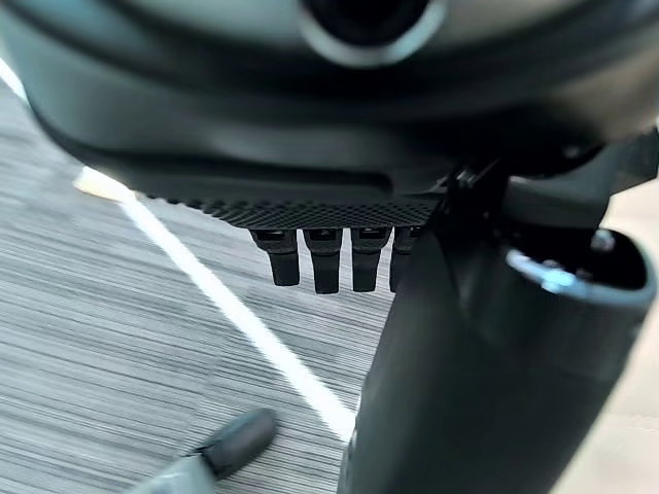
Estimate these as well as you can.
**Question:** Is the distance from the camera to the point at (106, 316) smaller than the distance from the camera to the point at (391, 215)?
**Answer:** No

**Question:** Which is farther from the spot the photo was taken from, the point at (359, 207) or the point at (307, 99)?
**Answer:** point at (359, 207)

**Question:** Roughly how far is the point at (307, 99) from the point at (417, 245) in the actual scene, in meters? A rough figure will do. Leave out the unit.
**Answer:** 0.04

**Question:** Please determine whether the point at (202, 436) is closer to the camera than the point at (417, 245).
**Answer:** No

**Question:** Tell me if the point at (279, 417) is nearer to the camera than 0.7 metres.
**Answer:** Yes

